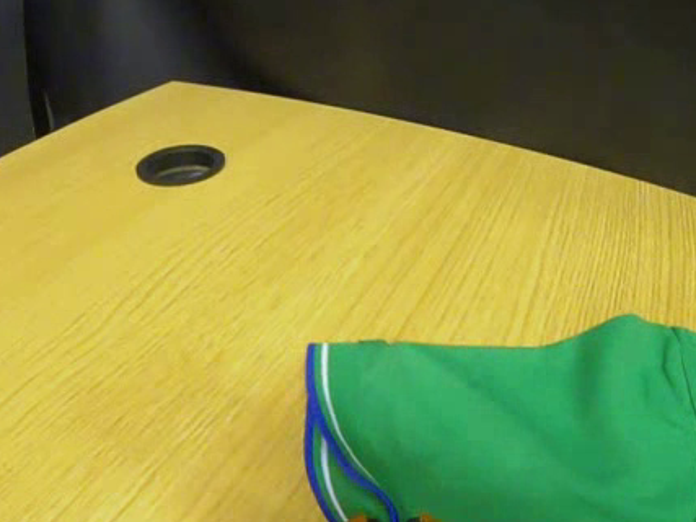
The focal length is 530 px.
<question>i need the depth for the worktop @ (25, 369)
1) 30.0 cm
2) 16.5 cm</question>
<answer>2</answer>
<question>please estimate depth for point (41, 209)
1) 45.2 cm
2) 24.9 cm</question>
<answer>2</answer>
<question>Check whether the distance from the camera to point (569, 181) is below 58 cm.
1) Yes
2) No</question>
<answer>1</answer>
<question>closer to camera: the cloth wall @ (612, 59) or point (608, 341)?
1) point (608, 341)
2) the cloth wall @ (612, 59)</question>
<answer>1</answer>
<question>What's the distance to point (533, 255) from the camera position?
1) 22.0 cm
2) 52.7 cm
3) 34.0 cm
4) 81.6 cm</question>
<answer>1</answer>
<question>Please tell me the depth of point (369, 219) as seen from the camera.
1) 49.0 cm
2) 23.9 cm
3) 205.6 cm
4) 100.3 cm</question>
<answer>2</answer>
